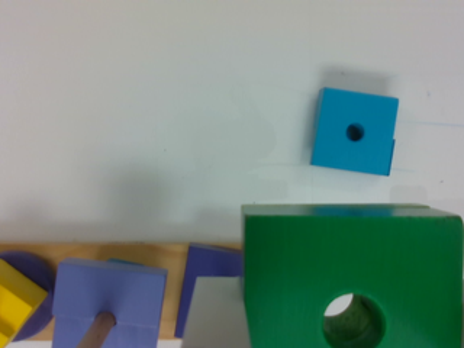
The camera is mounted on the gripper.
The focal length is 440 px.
distance the green block located at 392,255 and the blue square block located at 355,128
I need it in millimetres.
Answer: 313 millimetres
How wide is the blue square block located at 355,128, for grasping purposes? I need it in millimetres.
Answer: 68 millimetres
distance from camera to the green block located at 392,255? I need it in millimetres.
Answer: 107 millimetres
